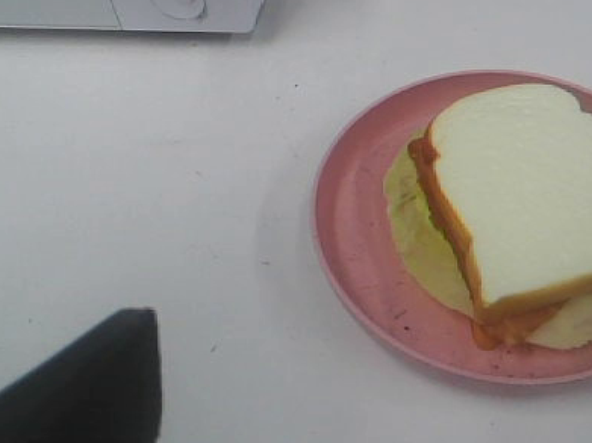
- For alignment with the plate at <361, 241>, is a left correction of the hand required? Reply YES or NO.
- YES
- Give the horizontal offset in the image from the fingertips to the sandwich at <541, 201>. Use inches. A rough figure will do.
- Something like 3 inches to the right.
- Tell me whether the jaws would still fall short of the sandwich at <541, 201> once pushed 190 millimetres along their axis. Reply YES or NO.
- YES
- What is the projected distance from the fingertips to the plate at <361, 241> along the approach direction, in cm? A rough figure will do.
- Close to 28 centimetres.
